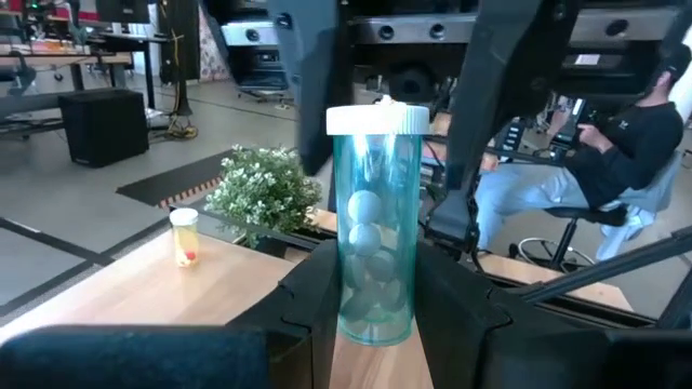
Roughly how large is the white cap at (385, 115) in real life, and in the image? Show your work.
True size ≈ 2.7 cm
Edges: (327, 115), (428, 115)
Apparent size = 428 - 327 = 101 px
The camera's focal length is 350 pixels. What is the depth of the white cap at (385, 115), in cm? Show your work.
Depth = focal length × true size / apparent size = 350 × 2.7 / 101 = 9.4 cm
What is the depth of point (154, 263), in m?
0.39
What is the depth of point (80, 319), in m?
0.30
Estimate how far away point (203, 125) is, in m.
4.44
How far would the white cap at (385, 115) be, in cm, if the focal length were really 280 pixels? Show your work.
Depth = focal length × true size / apparent size = 280 × 2.7 / 101 = 7.5 cm
